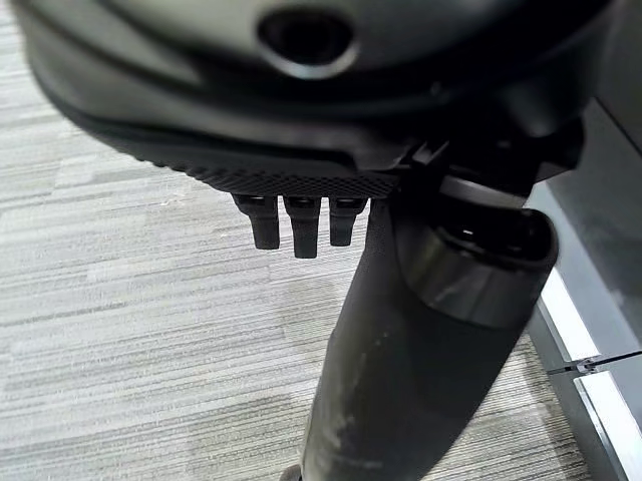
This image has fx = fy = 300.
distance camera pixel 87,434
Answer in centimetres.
Depth: 49.5 centimetres.
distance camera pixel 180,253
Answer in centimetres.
Depth: 62.2 centimetres.
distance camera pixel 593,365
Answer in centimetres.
Depth: 42.6 centimetres.
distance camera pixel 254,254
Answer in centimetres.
Depth: 62.3 centimetres.
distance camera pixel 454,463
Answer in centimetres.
Depth: 49.9 centimetres.
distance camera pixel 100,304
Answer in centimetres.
Depth: 57.8 centimetres.
